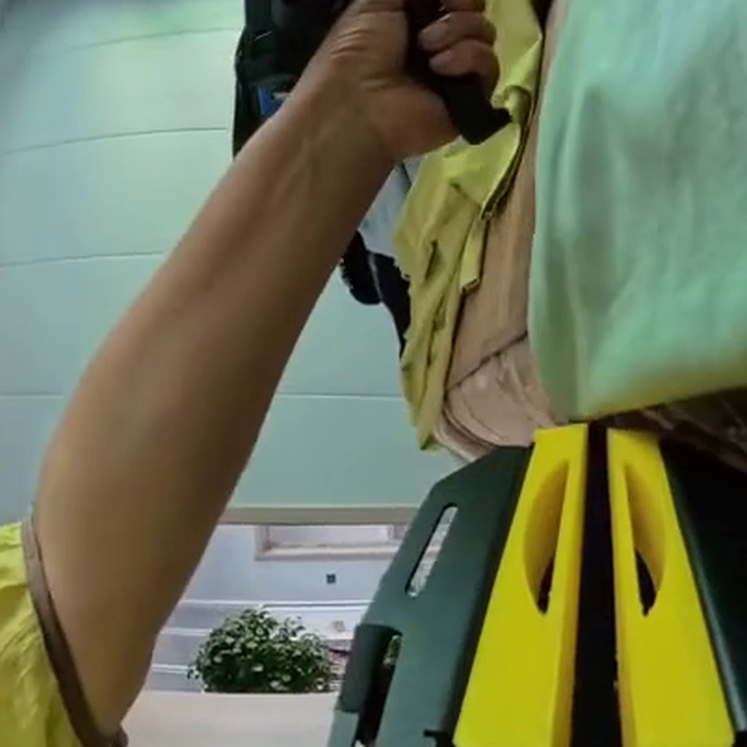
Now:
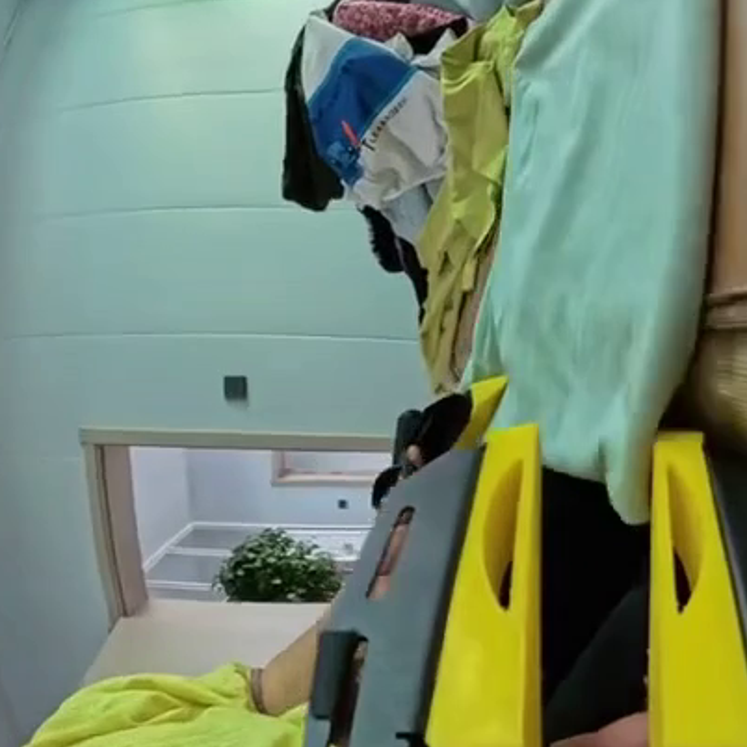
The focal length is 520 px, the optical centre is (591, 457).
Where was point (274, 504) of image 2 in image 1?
[257, 581]
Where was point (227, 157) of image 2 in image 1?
[190, 198]
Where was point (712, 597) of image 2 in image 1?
moved
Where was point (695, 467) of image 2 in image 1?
moved
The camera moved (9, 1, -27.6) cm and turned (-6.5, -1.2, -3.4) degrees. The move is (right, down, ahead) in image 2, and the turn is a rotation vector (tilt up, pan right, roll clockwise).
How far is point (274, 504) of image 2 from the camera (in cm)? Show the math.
Same point in image 1: (257, 581)
Lens distortion: too large to triangulate
Depth by eye ≈ 424.6 cm
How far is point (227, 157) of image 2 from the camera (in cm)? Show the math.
Same point in image 1: (190, 198)
Lens distortion: too large to triangulate
Depth by eye ≈ 184.0 cm
